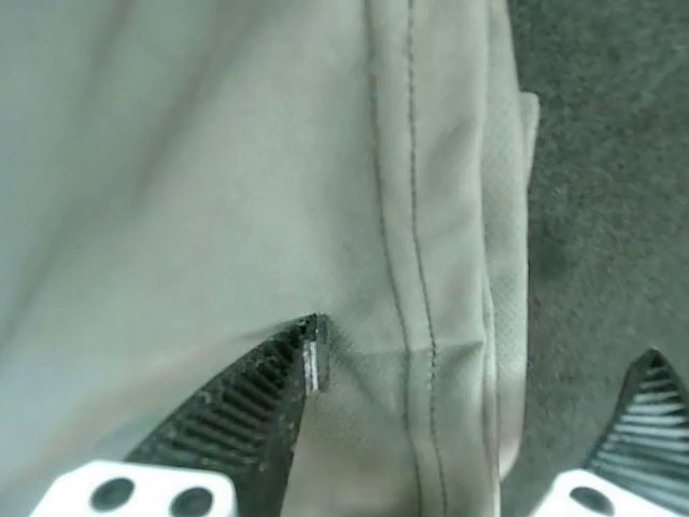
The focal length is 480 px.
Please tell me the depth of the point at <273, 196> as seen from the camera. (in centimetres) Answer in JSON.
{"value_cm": 13}
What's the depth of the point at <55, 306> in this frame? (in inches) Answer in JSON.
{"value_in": 5}
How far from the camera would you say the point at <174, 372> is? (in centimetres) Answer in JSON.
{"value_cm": 14}
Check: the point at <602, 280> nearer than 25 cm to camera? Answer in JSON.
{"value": true}
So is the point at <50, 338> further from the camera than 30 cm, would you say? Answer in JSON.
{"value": false}
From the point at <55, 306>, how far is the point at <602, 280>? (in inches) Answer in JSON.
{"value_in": 6}
